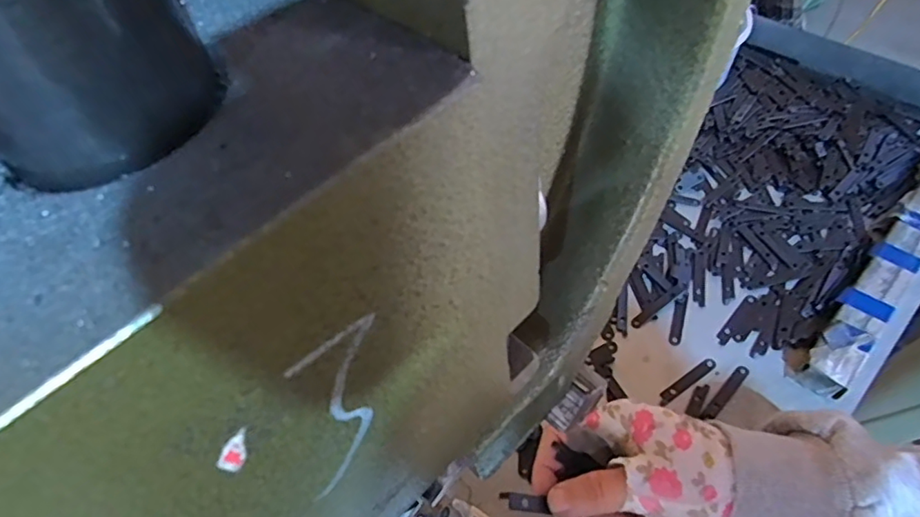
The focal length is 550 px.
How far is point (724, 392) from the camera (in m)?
0.398
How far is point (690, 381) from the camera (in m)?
0.406
